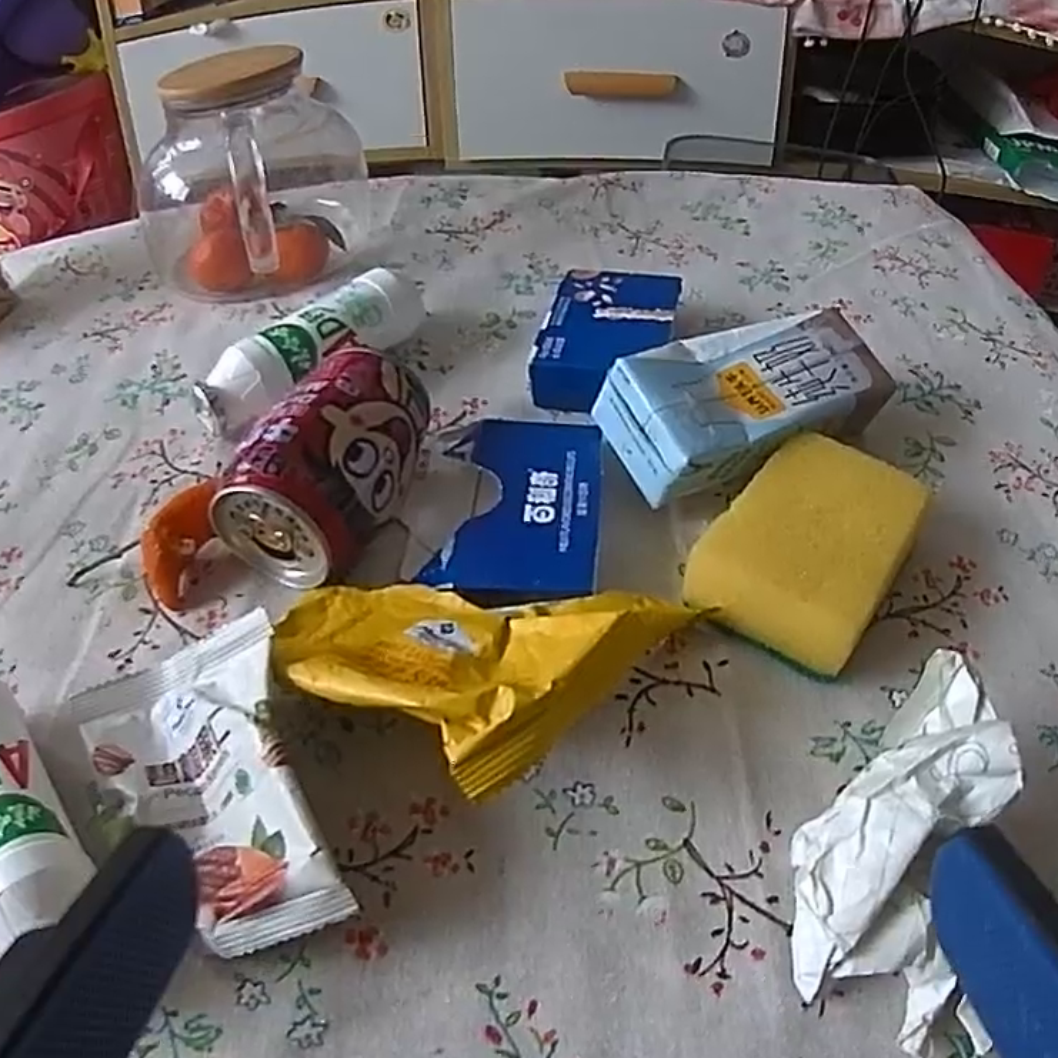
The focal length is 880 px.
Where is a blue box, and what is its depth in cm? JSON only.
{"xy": [533, 546], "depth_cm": 29.6}
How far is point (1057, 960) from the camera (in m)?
0.076
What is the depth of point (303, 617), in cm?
27.8
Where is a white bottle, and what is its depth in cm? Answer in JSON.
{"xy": [374, 313], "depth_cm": 37.8}
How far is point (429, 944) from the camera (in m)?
0.218
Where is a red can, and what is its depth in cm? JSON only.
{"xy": [326, 461], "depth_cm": 28.7}
